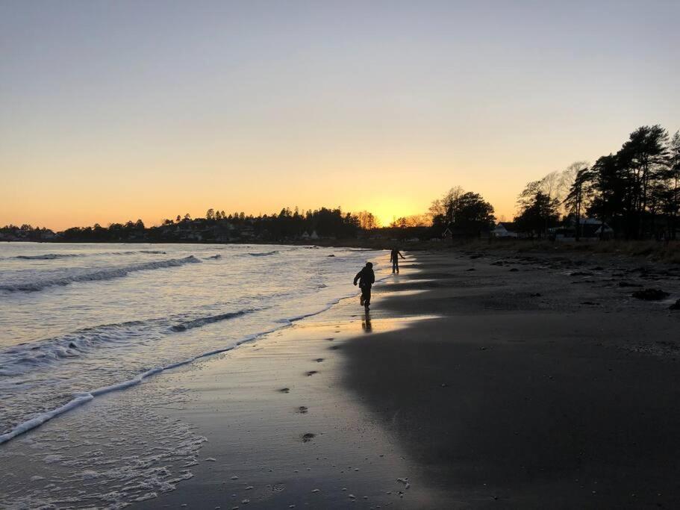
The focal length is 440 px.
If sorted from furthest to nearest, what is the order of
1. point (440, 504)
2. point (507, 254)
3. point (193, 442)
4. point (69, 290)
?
1. point (507, 254)
2. point (69, 290)
3. point (193, 442)
4. point (440, 504)

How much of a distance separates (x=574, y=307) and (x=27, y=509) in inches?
492

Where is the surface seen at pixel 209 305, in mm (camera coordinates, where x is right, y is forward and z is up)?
(-4627, 15758, -1771)

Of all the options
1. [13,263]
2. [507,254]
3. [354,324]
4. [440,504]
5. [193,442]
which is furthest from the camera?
[507,254]

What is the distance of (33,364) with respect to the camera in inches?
312

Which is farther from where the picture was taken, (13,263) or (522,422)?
(13,263)

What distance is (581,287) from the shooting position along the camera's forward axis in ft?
56.3

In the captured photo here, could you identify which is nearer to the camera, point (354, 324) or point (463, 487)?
point (463, 487)

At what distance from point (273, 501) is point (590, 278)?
20.6 m

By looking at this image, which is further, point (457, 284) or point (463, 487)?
point (457, 284)

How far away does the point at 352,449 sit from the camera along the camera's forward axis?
4.18 m

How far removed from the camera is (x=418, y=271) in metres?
32.4

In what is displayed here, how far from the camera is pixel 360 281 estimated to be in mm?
13734

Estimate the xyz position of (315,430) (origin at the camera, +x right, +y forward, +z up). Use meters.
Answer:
(-0.26, 4.68, -1.85)

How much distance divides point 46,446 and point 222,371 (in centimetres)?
296

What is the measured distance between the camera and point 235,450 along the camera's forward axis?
4.27m

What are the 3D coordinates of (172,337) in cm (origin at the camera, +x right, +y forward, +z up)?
(-393, 1045, -193)

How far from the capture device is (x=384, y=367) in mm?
7203

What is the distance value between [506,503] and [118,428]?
13.5ft

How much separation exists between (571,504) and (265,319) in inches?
409

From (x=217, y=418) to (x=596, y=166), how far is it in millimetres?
64422

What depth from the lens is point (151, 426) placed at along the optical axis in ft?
16.5

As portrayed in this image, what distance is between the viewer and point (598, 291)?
607 inches
